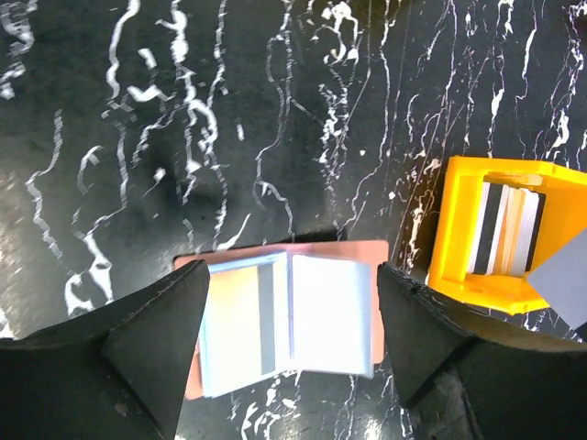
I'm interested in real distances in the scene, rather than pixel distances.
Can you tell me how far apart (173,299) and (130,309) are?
0.02 m

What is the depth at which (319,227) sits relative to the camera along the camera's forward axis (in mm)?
281

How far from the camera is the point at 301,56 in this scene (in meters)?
0.25

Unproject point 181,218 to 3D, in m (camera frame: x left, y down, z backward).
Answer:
(0.074, -0.003, -0.232)

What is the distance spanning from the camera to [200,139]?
9.03 inches

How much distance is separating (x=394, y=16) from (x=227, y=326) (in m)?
0.27

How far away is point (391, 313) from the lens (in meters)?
0.13

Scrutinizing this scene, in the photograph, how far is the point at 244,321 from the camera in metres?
0.25

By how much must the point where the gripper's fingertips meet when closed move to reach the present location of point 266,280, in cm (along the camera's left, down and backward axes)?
(1.8, 2.1, -10.4)

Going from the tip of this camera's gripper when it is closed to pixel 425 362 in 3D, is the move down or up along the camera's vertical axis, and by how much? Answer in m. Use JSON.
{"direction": "down", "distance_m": 0.018}

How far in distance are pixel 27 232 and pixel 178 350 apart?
0.14 metres

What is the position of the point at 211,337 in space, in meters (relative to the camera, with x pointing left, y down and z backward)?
(0.056, 0.077, -0.239)

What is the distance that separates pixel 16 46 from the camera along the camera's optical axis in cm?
18.1

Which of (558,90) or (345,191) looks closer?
(345,191)

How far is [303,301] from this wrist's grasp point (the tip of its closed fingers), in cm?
12.8

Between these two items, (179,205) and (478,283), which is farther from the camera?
(478,283)

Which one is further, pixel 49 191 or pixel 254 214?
pixel 254 214

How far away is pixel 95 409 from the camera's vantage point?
6.8 centimetres

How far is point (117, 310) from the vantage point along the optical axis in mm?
90

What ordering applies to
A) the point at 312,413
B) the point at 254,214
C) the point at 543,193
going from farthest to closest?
the point at 543,193, the point at 312,413, the point at 254,214

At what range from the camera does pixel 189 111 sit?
8.80 inches

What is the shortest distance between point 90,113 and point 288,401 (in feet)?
0.84

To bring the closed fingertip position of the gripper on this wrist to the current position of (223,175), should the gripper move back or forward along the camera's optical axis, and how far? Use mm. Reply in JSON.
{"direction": "forward", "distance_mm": 91}

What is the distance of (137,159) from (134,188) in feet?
0.06

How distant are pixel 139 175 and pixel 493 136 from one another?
33.0cm

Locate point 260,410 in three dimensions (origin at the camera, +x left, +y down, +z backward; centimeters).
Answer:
(2.7, 15.0, -28.4)

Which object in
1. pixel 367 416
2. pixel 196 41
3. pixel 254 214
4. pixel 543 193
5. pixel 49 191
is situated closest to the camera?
pixel 49 191
